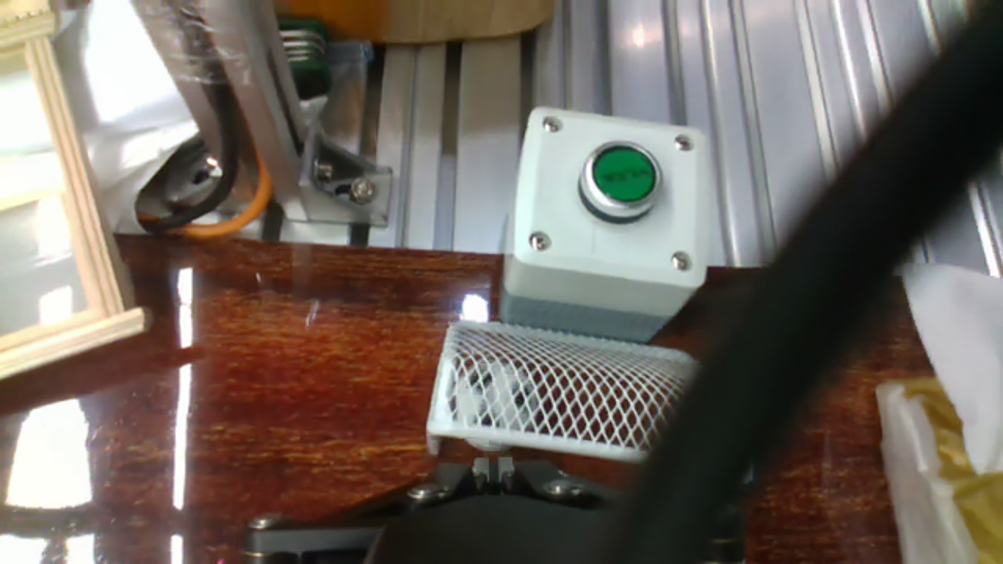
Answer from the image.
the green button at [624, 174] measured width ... 0.9 in
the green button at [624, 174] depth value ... 10.1 in
